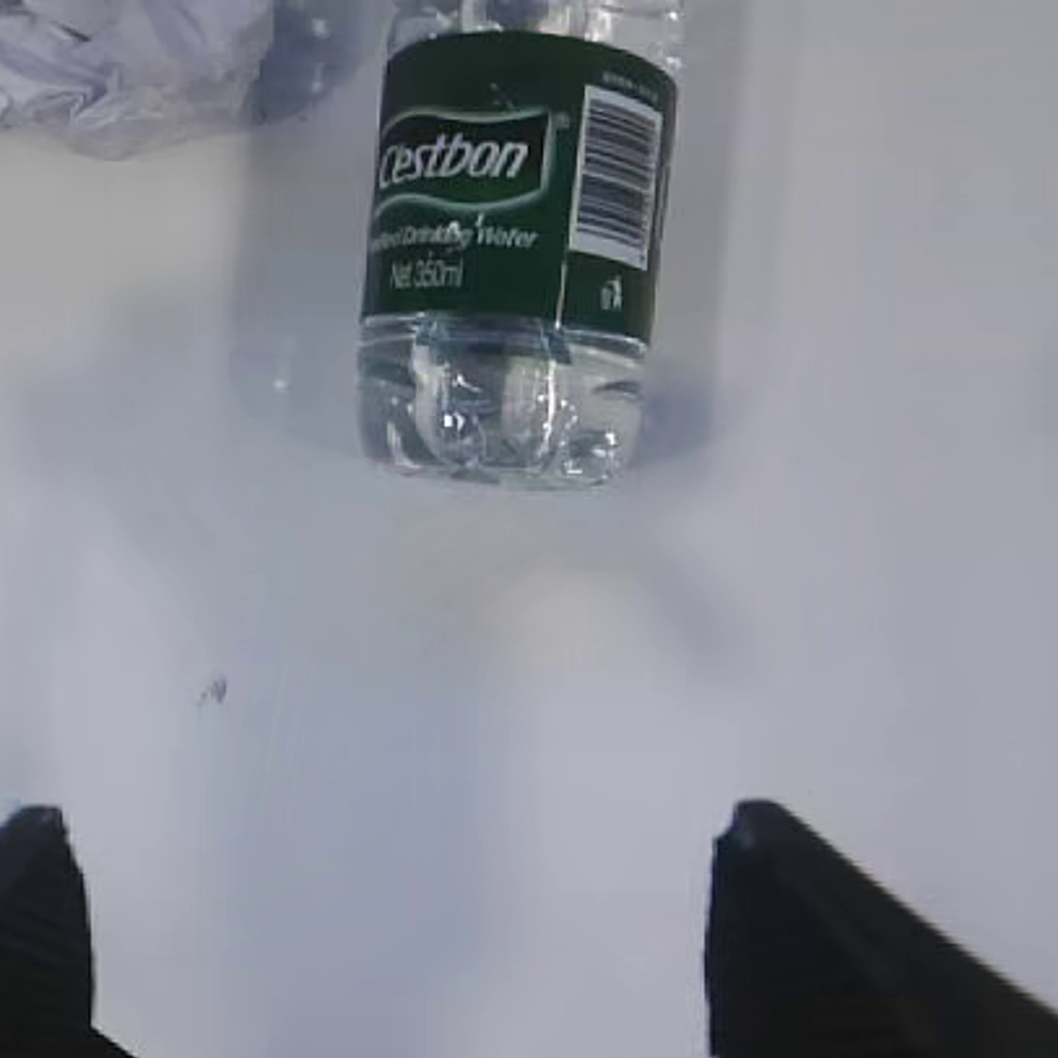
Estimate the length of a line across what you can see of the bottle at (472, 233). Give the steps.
Actual span ≈ 5.9 cm
Edge pixels: (370, 223), (660, 252)
Span in the image = √((660 - 370)² + (252 - 223)²) = 291 px
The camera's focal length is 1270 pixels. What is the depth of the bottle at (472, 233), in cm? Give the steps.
Distance = focal length · actual span / span in the image = 1270 · 5.9 / 291 = 25.7 cm
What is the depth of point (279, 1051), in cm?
31.2
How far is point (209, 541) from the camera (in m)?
0.313
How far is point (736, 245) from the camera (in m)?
0.297
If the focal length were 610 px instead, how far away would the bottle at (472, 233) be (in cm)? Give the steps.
Distance = focal length · actual span / span in the image = 610 · 5.9 / 291 = 12.4 cm
